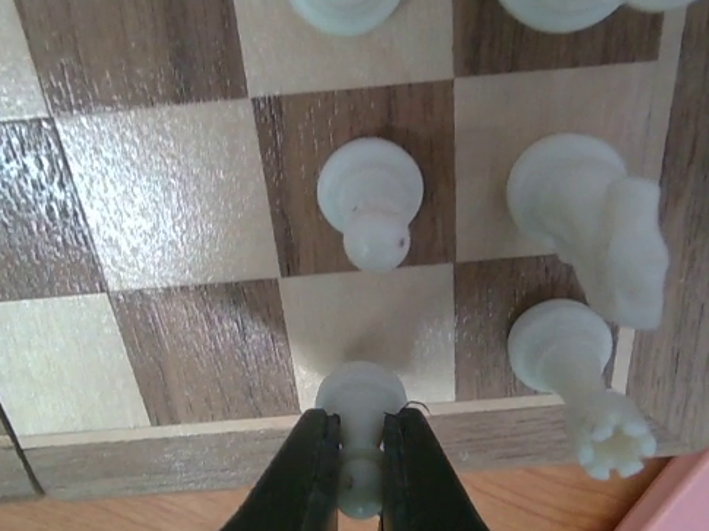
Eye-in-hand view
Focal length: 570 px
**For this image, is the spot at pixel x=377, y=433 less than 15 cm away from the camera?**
Yes.

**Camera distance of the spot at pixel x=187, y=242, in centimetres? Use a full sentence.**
The range from the camera to the spot at pixel x=187, y=242 is 9.4 cm.

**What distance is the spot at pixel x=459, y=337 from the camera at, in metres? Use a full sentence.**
The spot at pixel x=459, y=337 lies at roughly 0.104 m from the camera.

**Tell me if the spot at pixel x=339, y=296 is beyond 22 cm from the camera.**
No.

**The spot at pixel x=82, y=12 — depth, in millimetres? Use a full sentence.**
The distance from the camera to the spot at pixel x=82, y=12 is 77 mm.

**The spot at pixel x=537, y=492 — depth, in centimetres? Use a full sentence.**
From the lens, the spot at pixel x=537, y=492 is about 16.1 cm away.

